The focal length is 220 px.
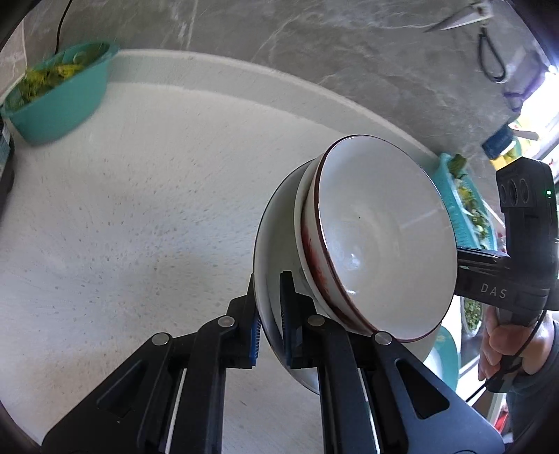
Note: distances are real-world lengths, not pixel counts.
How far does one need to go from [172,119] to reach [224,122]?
0.245 ft

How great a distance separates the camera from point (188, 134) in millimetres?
240

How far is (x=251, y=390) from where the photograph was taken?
0.160 meters

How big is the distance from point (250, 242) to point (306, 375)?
0.498ft

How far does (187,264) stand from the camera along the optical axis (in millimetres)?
188

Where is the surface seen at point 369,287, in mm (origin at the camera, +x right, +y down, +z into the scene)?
(66, 41, 141)

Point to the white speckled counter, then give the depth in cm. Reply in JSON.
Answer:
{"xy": [140, 210], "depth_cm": 18.8}

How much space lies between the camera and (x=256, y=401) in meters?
0.156

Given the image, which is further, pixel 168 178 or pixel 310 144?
pixel 310 144

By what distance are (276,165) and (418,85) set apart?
0.896 ft

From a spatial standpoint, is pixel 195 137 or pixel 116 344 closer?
pixel 116 344

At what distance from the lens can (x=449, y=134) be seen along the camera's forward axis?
0.986 ft

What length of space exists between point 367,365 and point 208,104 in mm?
342

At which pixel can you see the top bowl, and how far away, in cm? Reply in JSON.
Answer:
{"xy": [384, 238], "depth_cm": 15.0}

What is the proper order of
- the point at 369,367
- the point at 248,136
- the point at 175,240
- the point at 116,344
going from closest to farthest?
the point at 369,367, the point at 116,344, the point at 175,240, the point at 248,136

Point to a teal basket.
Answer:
(464, 206)

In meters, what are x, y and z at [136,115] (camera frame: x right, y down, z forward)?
(-0.197, -0.161, 0.222)

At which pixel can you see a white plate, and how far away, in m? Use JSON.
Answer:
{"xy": [267, 258], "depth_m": 0.106}

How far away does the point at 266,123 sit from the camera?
11.43 inches

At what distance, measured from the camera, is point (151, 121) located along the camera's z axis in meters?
0.228

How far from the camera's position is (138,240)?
0.585 ft
